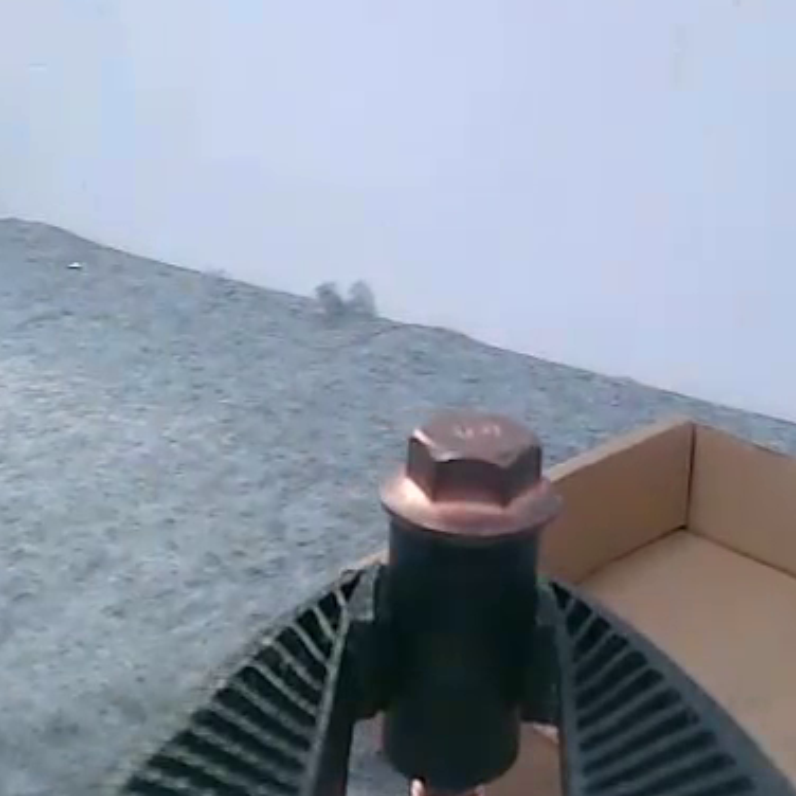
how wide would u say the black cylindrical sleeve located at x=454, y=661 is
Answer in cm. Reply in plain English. The black cylindrical sleeve located at x=454, y=661 has a width of 1.6 cm.
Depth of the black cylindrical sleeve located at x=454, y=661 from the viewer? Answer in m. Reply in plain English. The depth of the black cylindrical sleeve located at x=454, y=661 is 0.113 m.
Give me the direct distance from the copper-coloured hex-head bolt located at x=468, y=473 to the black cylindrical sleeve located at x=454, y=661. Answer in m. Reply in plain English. A string stretched from the copper-coloured hex-head bolt located at x=468, y=473 to the black cylindrical sleeve located at x=454, y=661 would measure 0.024 m.
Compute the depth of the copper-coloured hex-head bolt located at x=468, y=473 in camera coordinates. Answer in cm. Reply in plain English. From the viewpoint of this photo, the copper-coloured hex-head bolt located at x=468, y=473 is 10.7 cm away.
